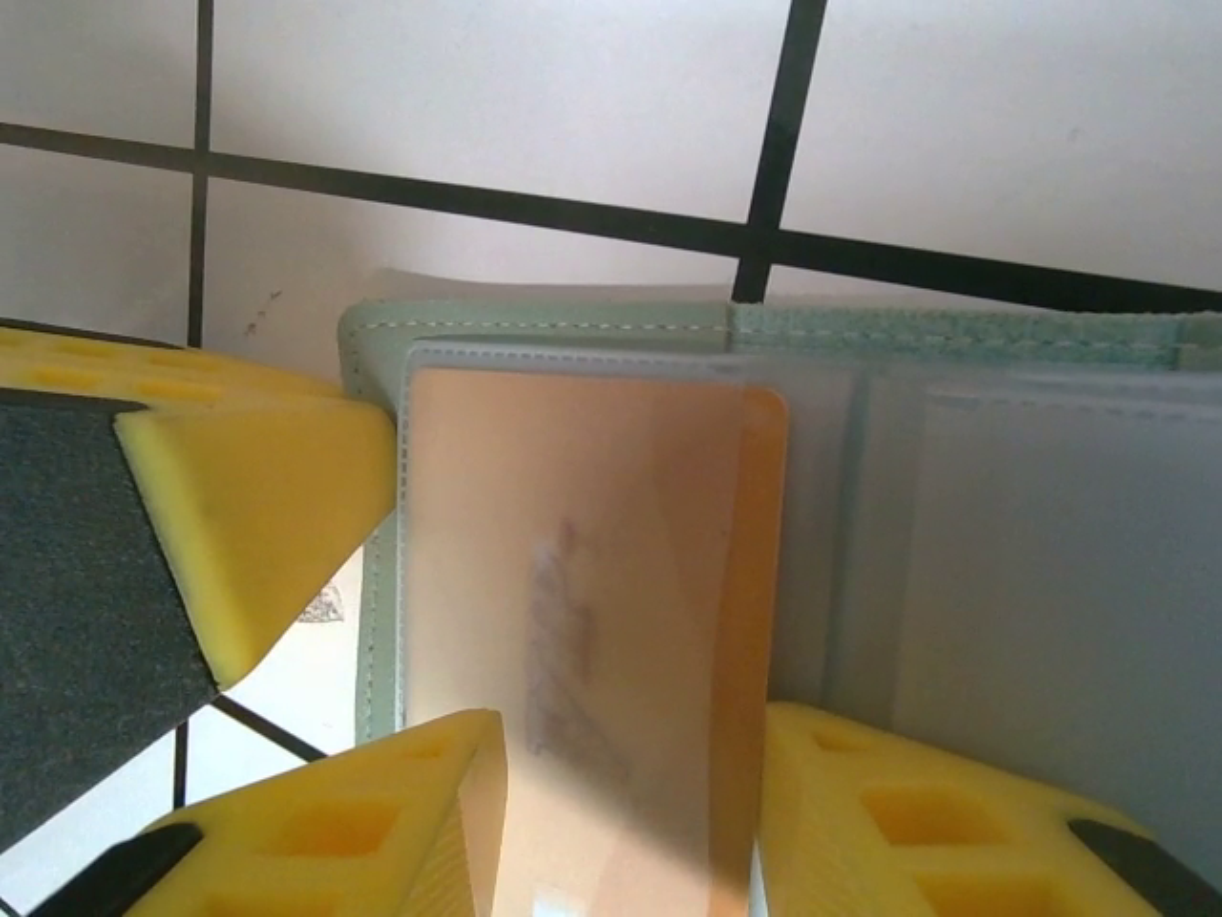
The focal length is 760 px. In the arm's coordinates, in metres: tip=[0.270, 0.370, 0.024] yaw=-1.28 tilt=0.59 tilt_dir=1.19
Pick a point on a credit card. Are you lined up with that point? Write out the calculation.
Credit card: pixel (594, 554)
Going straight down, the gripper lands at: (635, 737)
Gap right in the picture ≈ -0.006 m
Gap up in the picture ≈ 0.023 m
Picture right, in the arm's axes = (cos(yaw), sin(yaw)) = (cos(-1.28), sin(-1.28)) = (0.287, -0.958)
Picture up, in the arm's axes = (-sin(yaw), cos(yaw)) = (0.958, 0.287)
Move = gap right × picture right + gap up × picture up = -0.006 × (0.287, -0.958) + 0.023 × (0.958, 0.287) = (0.020, 0.012) m
New position = tip + move = (0.270, 0.370) + (0.020, 0.012) = (0.290, 0.382) m
Distance to move = √(0.020² + 0.012²) = 0.023 m
Lined up (within 0.02 m)? 0.023 ≥ 0.02, so no
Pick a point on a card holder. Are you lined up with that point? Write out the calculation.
Card holder: pixel (556, 316)
Going straight down, the gripper lands at: (635, 737)
Gap right in the picture ≈ -0.013 m
Gap up in the picture ≈ 0.053 m
Picture right, in the arm's axes = (cos(yaw), sin(yaw)) = (cos(-1.28), sin(-1.28)) = (0.287, -0.958)
Picture up, in the arm's axes = (-sin(yaw), cos(yaw)) = (0.958, 0.287)
Move = gap right × picture right + gap up × picture up = -0.013 × (0.287, -0.958) + 0.053 × (0.958, 0.287) = (0.047, 0.028) m
New position = tip + move = (0.270, 0.370) + (0.047, 0.028) = (0.317, 0.398) m
Distance to move = √(0.047² + 0.028²) = 0.055 m
Lined up (within 0.02 m)? 0.055 ≥ 0.02, so no
